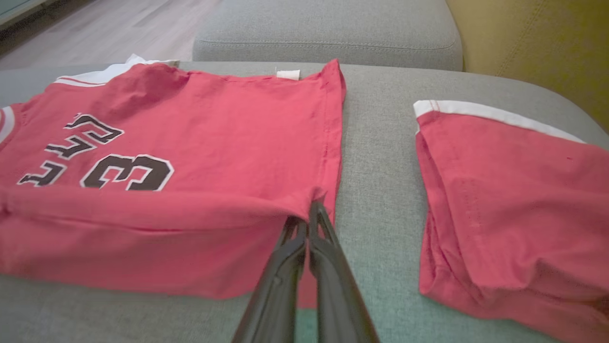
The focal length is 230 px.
The spot at x=445, y=231 is at a depth of 0.143 m.
The scene depth at the spot at x=550, y=50 is 0.318 m.
Relative to the camera, the spot at x=391, y=19 sits at a depth of 0.421 m.
The spot at x=552, y=154 sits 0.149 m from the camera.
From where the picture was taken, the spot at x=520, y=197 is about 0.129 m away.
Along the camera's viewing axis, the spot at x=134, y=331 is 0.138 m out.
The distance between the camera and the spot at x=158, y=305 comes out to 0.144 m.
The direct distance between the spot at x=445, y=231 and the spot at x=552, y=154 works out to 0.094 m.
